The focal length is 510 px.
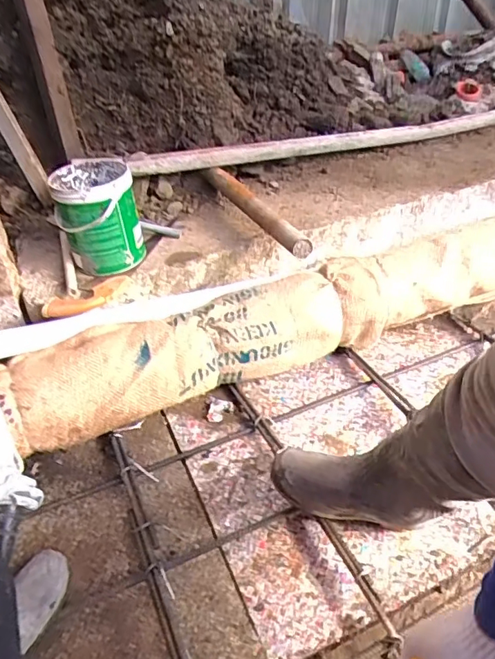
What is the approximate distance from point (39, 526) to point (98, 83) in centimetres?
109.6

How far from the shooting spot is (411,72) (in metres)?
1.872

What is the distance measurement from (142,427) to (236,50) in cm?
106.4

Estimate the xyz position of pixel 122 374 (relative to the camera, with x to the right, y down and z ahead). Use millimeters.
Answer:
(-239, 85, 979)

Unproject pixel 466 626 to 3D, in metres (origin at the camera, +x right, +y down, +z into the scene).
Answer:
(0.207, 0.281, 0.487)

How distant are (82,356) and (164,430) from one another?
233 millimetres

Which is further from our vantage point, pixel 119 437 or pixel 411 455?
pixel 119 437

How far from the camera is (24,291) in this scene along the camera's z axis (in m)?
1.091

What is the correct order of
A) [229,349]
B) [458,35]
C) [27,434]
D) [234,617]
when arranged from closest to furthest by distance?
[234,617]
[27,434]
[229,349]
[458,35]

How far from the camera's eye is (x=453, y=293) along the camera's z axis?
1264 millimetres

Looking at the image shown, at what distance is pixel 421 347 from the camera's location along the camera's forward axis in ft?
4.117

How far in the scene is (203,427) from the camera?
1.080m

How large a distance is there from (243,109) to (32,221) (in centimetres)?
65.6

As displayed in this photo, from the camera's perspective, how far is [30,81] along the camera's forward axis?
1.229 metres

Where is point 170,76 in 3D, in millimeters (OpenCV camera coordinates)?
(-200, -656, 1331)

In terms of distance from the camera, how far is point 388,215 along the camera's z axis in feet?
4.373

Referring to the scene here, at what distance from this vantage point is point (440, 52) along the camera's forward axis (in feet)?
6.041

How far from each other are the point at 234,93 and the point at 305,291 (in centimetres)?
66.9

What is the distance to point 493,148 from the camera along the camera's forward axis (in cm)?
160.5

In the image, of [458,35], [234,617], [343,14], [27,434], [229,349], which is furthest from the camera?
[458,35]

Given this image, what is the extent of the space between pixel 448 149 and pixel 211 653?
147.4 centimetres

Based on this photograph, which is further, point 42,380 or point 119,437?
point 119,437
